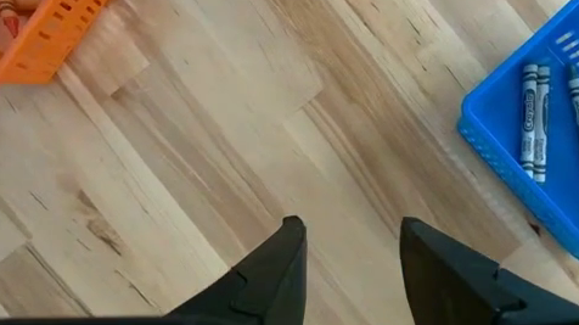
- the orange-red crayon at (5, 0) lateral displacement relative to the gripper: 0.21m left
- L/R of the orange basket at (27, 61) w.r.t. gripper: left
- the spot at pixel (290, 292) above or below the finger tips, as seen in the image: below
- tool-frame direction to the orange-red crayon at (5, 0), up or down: up
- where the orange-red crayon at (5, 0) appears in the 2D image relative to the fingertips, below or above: above
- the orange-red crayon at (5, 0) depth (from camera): 0.25m
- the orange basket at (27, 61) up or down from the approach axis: up
